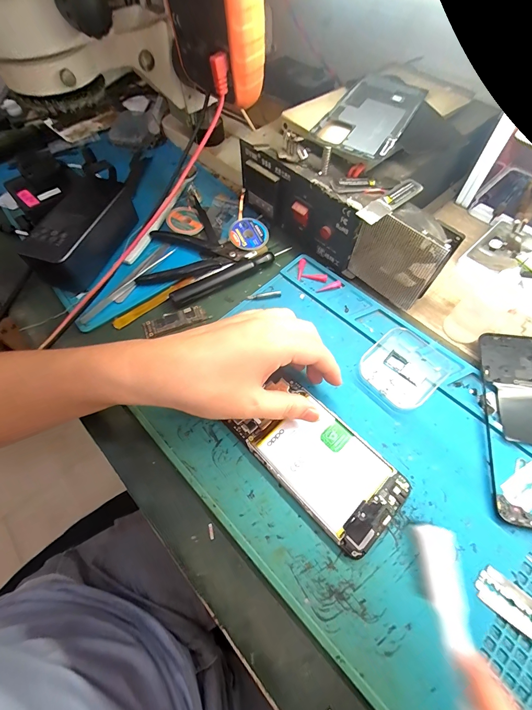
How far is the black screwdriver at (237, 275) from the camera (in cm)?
33.9
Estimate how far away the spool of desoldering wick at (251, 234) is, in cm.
36.3
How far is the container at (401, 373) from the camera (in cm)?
28.5
